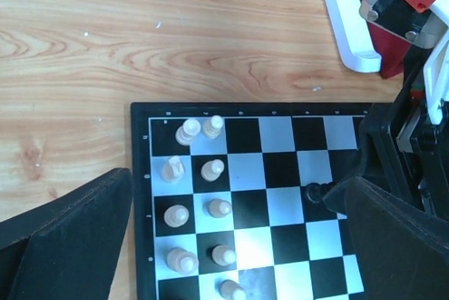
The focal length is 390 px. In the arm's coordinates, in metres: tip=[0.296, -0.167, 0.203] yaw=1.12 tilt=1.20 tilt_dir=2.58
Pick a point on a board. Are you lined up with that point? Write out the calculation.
Board: at (284, 145)
Spot straight below the gripper: (184, 216)
Offset right in the image ~ 0.090 m
Offset up in the image ~ 0.070 m
Image right, in the arm's axes = (cos(yaw), sin(yaw)) = (cos(1.12), sin(1.12)) = (0.436, 0.900)
Image up, in the arm's axes = (-sin(yaw), cos(yaw)) = (-0.900, 0.436)
Move = offset right * image right + offset up * image up = 0.090 * (0.436, 0.900) + 0.070 * (-0.900, 0.436) = (-0.024, 0.112) m
New position = tip + move = (0.296, -0.167) + (-0.024, 0.112) = (0.272, -0.055) m
Length of the move = sqrt((-0.024)**2 + 0.112**2) = 0.115 m
Lined up (within 0.02 m)? 0.115 >= 0.02, so no
